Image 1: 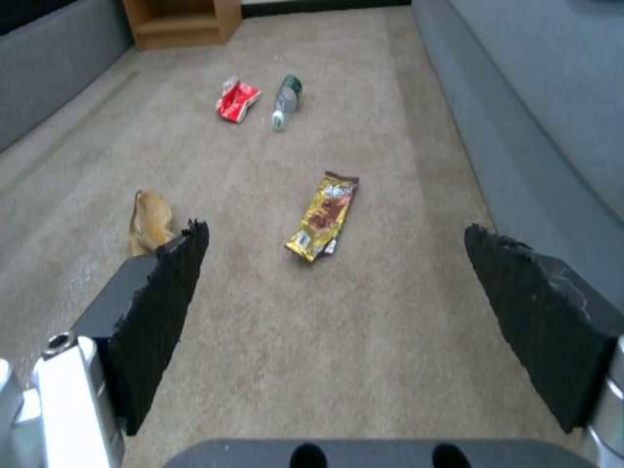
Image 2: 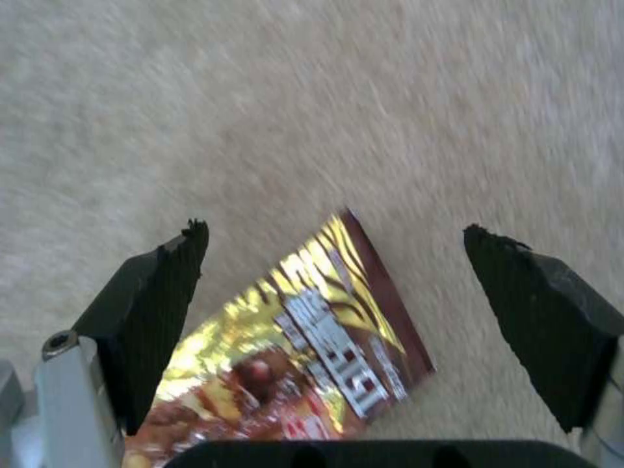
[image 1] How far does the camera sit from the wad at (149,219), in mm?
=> The depth is 574 millimeters.
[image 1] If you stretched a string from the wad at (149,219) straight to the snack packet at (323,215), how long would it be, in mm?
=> Looks like 318 millimeters.
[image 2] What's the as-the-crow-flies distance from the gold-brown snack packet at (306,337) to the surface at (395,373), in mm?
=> Approximately 46 millimeters.
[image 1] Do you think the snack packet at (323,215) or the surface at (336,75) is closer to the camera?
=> The snack packet at (323,215), by the look of it.
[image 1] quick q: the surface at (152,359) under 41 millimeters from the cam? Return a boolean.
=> false
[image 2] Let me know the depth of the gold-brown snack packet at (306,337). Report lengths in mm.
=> Roughly 157 millimeters.
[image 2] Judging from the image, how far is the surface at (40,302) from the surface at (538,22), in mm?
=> It's about 313 millimeters.
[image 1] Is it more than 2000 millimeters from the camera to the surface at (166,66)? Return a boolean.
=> false
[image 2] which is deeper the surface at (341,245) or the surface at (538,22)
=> Looks like the surface at (538,22).
